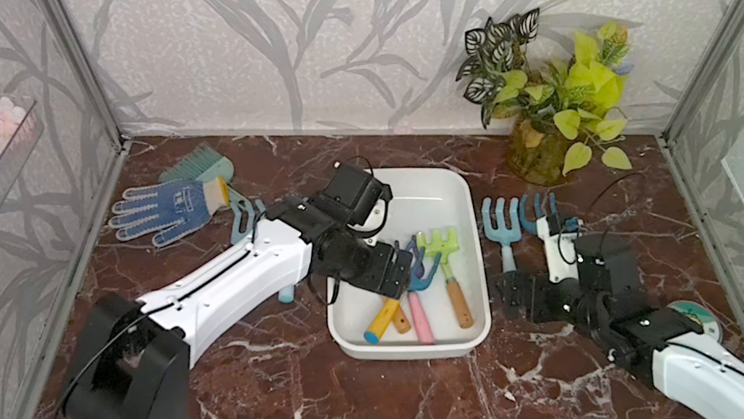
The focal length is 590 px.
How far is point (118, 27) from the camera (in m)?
1.070
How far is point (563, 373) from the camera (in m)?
0.910
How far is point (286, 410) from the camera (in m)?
0.870
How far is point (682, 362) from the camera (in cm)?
56.9
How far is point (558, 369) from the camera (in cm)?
91.4
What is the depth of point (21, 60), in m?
0.954
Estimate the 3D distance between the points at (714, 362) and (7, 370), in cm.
97.4
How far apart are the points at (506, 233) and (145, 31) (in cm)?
75.8
